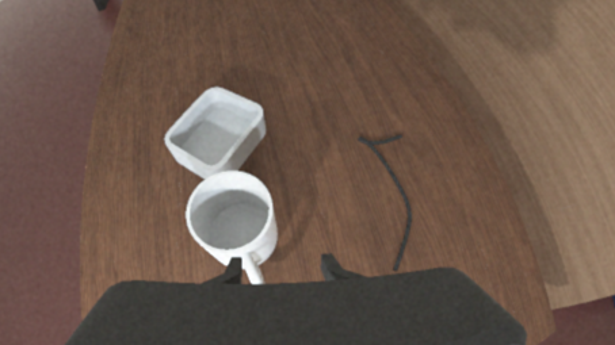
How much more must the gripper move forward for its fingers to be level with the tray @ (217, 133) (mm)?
About 290 millimeters.
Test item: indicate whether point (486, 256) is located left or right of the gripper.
Right for point (486, 256).
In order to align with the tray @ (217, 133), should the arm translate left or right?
I'd say left.
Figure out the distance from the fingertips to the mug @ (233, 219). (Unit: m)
It's 0.215 meters.
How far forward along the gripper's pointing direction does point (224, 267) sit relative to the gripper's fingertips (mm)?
171 millimeters or so.
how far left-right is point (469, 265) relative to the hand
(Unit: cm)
Something like 24.8 centimeters right.
